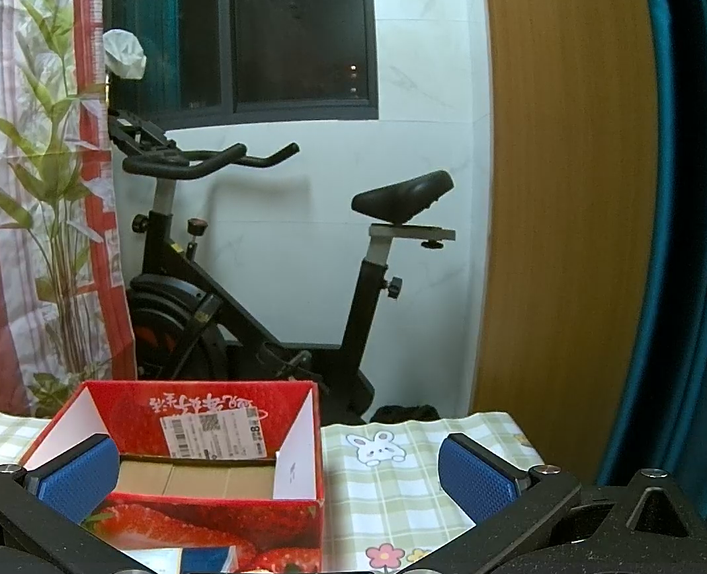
Between the spot at column 646, row 172 and the spot at column 161, row 147, how far is it? In metres, please.
1.158 metres
How much is the distance from the spot at column 97, row 77 to the spot at column 334, row 390? In metres, please.
1.005 metres
Please compute the straight-line distance between the spot at column 54, row 321 and the spot at column 110, row 471. In metres, please.
1.013 metres
